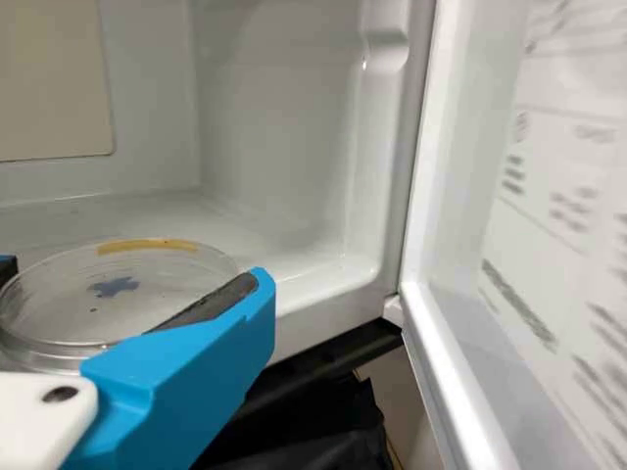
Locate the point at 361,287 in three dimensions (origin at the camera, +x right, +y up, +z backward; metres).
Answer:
(0.031, -0.034, -0.287)

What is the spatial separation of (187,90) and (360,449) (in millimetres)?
362

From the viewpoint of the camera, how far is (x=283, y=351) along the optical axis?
0.267m

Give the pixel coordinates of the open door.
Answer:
[446,362]

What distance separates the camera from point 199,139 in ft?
1.517

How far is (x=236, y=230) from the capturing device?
37.6 cm

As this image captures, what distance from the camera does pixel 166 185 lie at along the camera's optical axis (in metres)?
0.469

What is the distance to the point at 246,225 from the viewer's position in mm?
386

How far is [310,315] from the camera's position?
267 millimetres

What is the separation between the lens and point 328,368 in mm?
284

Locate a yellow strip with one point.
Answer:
(147,245)

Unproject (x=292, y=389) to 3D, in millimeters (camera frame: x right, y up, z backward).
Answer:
(-13, -95, -270)

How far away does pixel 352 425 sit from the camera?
330 mm

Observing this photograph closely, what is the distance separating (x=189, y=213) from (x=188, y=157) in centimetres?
8.8

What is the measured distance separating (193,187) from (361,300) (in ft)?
0.871

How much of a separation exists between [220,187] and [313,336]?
0.727 feet
